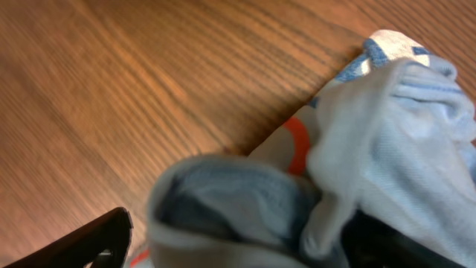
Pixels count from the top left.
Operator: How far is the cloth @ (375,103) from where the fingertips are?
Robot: 6.9 cm
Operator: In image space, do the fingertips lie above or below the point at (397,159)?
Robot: below
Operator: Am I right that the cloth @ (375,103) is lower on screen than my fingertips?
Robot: no
